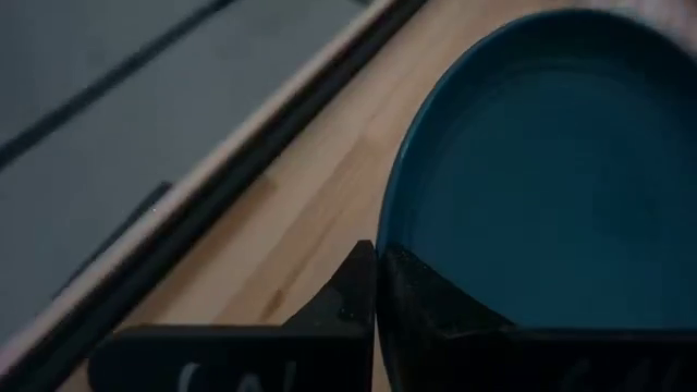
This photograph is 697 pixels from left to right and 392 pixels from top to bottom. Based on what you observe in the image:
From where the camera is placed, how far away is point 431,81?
11.26 inches

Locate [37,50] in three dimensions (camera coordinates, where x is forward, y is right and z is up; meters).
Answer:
(1.158, -1.038, 0.493)

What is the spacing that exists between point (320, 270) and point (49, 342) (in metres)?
0.138

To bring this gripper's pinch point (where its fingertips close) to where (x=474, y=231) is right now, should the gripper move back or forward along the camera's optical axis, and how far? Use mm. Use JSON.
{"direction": "forward", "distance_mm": 23}

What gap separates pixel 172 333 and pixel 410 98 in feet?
0.874

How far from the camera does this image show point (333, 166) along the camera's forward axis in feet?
0.801

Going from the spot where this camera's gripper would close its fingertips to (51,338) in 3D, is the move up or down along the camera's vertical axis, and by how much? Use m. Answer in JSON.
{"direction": "down", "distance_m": 0.048}

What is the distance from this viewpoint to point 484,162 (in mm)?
136

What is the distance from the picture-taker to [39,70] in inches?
44.56

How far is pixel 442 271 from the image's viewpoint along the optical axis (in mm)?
127

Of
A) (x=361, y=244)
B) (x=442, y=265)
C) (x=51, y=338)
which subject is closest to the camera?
(x=361, y=244)

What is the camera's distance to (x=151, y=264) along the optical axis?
192 mm

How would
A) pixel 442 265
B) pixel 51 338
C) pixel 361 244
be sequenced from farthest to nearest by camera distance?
pixel 51 338, pixel 442 265, pixel 361 244

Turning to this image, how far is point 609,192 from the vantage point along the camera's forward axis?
5.87 inches

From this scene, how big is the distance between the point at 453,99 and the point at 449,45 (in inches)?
8.11

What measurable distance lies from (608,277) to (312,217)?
157 millimetres

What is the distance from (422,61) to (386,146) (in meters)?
0.093

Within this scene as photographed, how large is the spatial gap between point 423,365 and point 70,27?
1637 millimetres

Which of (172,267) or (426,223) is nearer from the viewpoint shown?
(426,223)

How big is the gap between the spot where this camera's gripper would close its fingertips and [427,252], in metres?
0.024

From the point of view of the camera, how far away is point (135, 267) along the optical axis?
18.8 centimetres

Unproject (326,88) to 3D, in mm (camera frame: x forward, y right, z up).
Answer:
(255, -18, 80)

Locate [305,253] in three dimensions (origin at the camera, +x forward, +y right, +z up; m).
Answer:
(0.218, -0.028, -0.033)

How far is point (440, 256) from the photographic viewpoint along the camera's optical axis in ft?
0.418

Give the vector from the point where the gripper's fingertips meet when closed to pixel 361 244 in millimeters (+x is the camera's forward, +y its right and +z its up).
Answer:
(-8, -7, 6)

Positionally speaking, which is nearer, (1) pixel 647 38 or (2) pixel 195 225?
(1) pixel 647 38

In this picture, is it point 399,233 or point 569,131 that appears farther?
point 569,131
